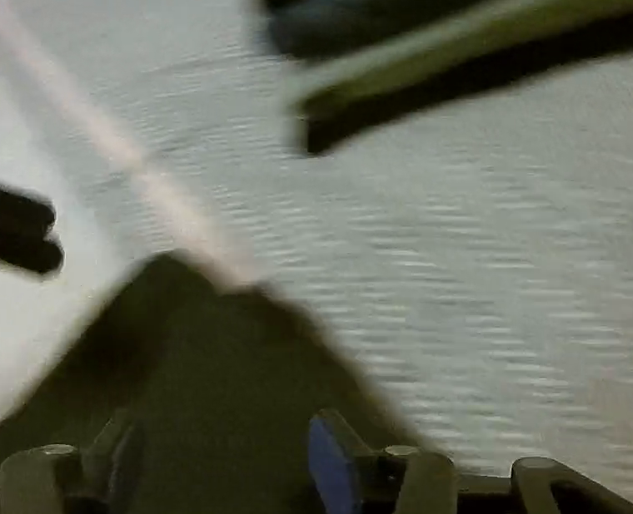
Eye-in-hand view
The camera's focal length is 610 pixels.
From where the camera is, is pixel (48, 80) the more distant one compared to pixel (549, 390)?
=> Yes
From where this photo was taken, how far away is pixel (90, 245)?
=> 445mm
How far is pixel (549, 390) to pixel (608, 442)?
=> 34mm
Give me the range from the camera to pixel (608, 442).
=> 211mm
